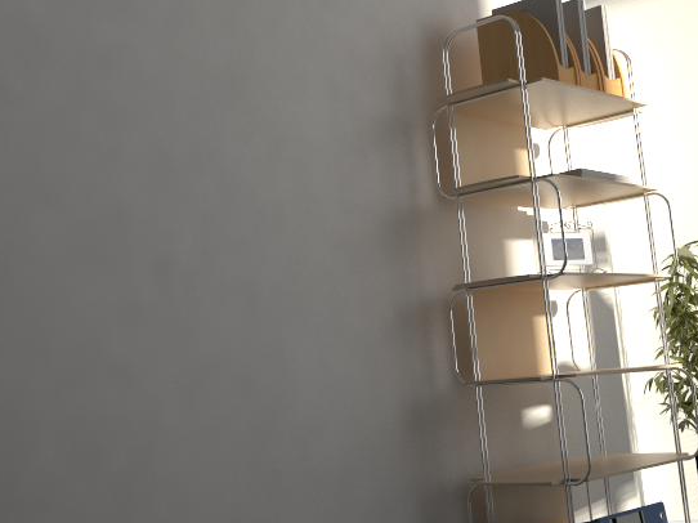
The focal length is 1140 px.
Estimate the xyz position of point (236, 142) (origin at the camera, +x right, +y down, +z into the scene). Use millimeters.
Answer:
(-263, -277, 2645)

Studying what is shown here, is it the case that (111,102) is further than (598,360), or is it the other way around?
(598,360)

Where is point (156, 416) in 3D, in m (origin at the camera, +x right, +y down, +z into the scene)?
(-0.40, 0.32, 2.38)

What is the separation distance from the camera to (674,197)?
4.56 metres

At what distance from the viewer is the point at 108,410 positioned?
90.4 inches

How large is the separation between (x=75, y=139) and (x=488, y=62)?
4.35ft

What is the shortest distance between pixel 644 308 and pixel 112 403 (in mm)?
2795

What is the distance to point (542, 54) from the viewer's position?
307cm

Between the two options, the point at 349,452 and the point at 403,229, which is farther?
the point at 403,229

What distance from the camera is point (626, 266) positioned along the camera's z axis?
15.1ft

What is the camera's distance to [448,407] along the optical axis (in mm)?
3101

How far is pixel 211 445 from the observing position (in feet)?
8.14

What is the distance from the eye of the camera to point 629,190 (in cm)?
321

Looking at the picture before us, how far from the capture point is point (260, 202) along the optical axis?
2679 mm

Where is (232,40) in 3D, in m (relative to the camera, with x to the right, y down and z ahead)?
(-0.28, -0.52, 2.68)

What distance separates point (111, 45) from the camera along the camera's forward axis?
7.91 ft

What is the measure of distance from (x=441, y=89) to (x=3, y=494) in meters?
1.73

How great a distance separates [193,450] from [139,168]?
609 millimetres

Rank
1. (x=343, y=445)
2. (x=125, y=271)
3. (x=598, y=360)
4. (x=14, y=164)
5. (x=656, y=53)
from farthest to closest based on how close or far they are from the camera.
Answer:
(x=656, y=53) → (x=598, y=360) → (x=343, y=445) → (x=125, y=271) → (x=14, y=164)

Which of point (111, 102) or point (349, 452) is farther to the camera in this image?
point (349, 452)

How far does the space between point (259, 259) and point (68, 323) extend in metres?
0.54

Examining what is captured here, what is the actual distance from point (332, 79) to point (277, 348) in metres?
0.73

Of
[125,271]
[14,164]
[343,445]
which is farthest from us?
[343,445]
